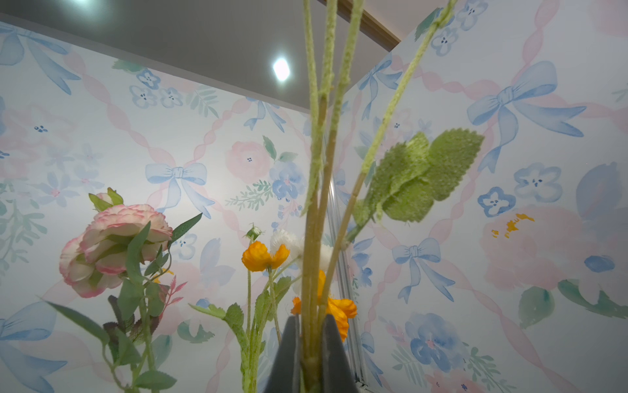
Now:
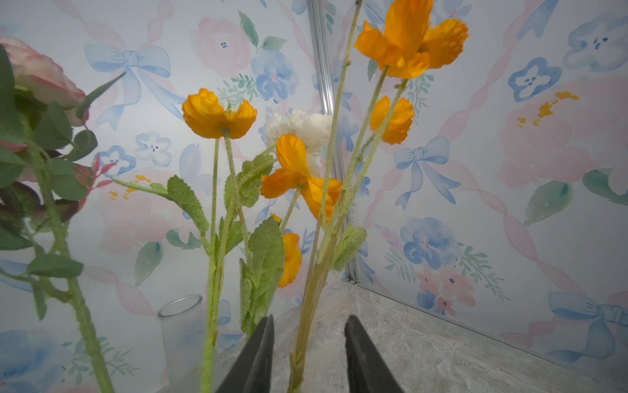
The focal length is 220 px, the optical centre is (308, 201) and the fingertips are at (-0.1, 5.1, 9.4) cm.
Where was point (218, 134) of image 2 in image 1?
[263, 268]
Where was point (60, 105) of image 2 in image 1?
[159, 241]
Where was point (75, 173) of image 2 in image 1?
[158, 292]
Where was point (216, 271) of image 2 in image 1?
[251, 384]
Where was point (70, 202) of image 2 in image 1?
[154, 317]
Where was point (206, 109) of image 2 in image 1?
[259, 257]
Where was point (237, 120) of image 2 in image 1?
[277, 260]
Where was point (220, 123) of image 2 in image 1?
[266, 263]
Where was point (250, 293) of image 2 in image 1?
out of view
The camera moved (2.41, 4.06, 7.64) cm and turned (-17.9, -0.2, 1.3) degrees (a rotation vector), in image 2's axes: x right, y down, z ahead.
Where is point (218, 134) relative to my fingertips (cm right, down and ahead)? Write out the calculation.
Same point in image 1: (263, 268)
Lens distortion: small, but non-square pixels can throw off triangulation
Depth by eye ≈ 16.4 cm
Right of the camera ≈ -6.7 cm
Down from the camera ≈ -4.7 cm
Offset = (right, down, depth) − fingertips = (-6.7, -4.7, 16.4) − (-0.1, 5.1, 9.4) = (-6.6, -9.8, 7.0) cm
Is that point where the fingertips would close? no
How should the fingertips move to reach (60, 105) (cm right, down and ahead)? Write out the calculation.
Same point in image 1: (159, 241)
Lens distortion: small
With the camera's turn undone = (159, 241) rotated by (17.9, 0.2, -1.3) degrees = (162, 175)
Shift in x = 162 − 60 = 102 px
Pixels from centre = 162 − 308 = -146 px
Depth = (focal length × move right − pixels from centre × move ahead) ÷ shift = (220 × 2.41 − (-146) × 7.64) ÷ 102 = (530.2 − (-1115.44)) ÷ 102 = 1645.64 ÷ 102 = 16.1 cm
Right of the camera ≈ -18.2 cm
Down from the camera ≈ -6.7 cm
Offset = (right, down, depth) − fingertips = (-18.2, -6.7, 16.1) − (-0.1, 5.1, 9.4) = (-18.1, -11.8, 6.7) cm
Is that point where the fingertips would close? no
